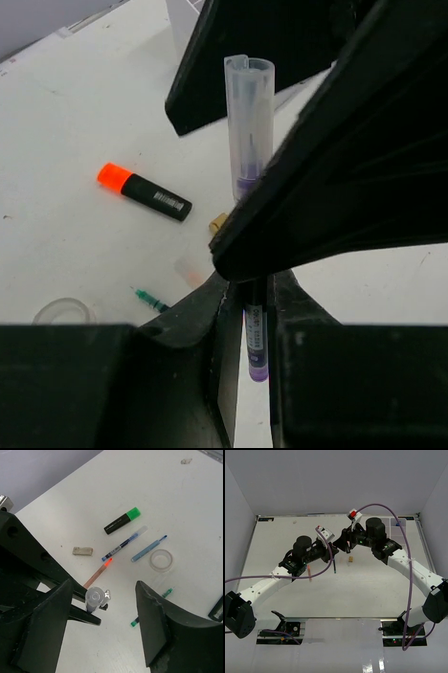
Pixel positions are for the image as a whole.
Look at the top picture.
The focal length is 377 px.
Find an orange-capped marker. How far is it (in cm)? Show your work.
Pixel: (145, 191)
Endpoints: (100, 171), (190, 211)
Size in the image = √((190 − 100)² + (211 − 171)²) = 98 px
Real size ≈ 10.9 cm
Depth = focal length × real size / size in the image = 377 × 10.9 / 98 = 41.9 cm
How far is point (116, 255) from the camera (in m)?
0.38
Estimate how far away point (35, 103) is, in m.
0.46
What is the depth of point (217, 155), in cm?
44.6
